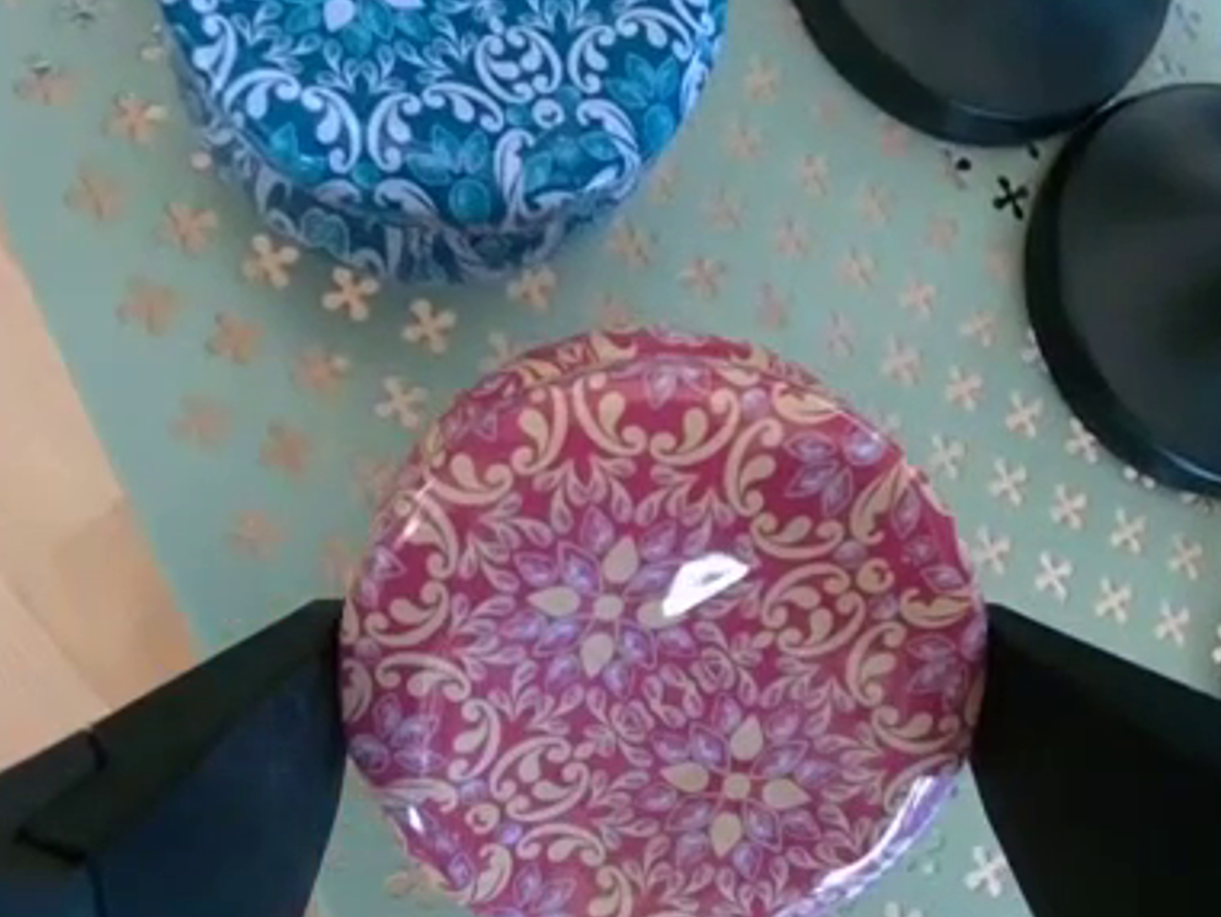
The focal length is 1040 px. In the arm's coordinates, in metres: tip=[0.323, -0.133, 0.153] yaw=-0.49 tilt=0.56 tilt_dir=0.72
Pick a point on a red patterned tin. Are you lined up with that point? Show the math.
Red patterned tin: at (661, 639)
Spot straight below the gripper: (669, 646)
Gap right in the image ≈ -0.006 m
Gap up in the image ≈ 0.000 m
Image right, in the arm's axes = (cos(yaw), sin(yaw)) = (cos(-0.49), sin(-0.49)) = (0.882, -0.471)
Image up, in the arm's axes = (-sin(yaw), cos(yaw)) = (0.471, 0.882)
Move = gap right × image right + gap up × image up = -0.006 × (0.882, -0.471) + 0.000 × (0.471, 0.882) = (-0.005, 0.003) m
Target = tip + move = (0.323, -0.133) + (-0.005, 0.003) = (0.318, -0.130) m
Length of the move = √((-0.005)² + 0.003²) = 0.006 m
Lined up (within 0.02 m)? 0.006 < 0.02, so yes
